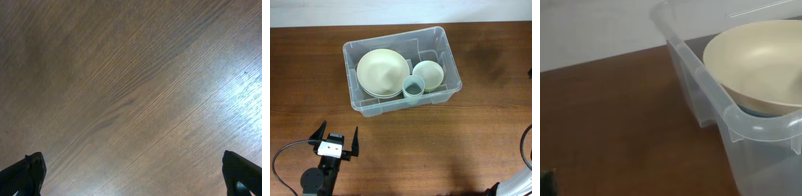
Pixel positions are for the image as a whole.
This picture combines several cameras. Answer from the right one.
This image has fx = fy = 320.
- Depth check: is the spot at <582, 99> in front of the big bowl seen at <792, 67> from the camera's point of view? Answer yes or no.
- no
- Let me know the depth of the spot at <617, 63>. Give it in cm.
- about 60.7 cm
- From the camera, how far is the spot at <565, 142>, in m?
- about 0.435 m
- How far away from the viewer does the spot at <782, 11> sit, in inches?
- about 16.8 in
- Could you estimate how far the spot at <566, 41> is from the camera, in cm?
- about 61.9 cm
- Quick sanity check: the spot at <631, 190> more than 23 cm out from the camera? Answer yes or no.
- yes
